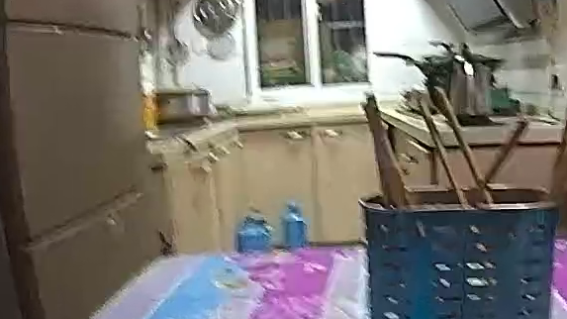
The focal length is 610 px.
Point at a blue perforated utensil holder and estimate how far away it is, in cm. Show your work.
Position in the image: (459, 280)
Edge pixels: (369, 288), (550, 277)
Size in the image = √((550 - 369)² + (288 - 277)²) = 181 px
Physical size ≈ 14.2 cm
Depth = focal length × physical size / size in the image = 610 × 14.2 / 181 = 47.9 cm
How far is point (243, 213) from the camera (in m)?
3.17
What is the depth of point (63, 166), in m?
0.98
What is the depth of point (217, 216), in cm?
248.8
